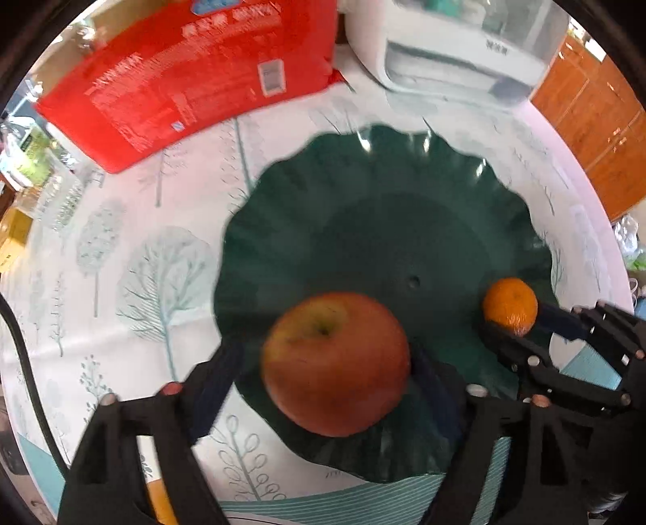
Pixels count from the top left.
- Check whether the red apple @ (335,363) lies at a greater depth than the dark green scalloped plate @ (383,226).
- No
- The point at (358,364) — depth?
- Estimated at 8.4 centimetres.
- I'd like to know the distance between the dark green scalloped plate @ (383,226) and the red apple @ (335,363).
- Roughly 10.2 centimetres in a straight line.
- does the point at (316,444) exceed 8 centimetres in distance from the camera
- Yes
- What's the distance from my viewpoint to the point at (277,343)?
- Roughly 9.5 centimetres.
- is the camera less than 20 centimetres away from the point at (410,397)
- Yes
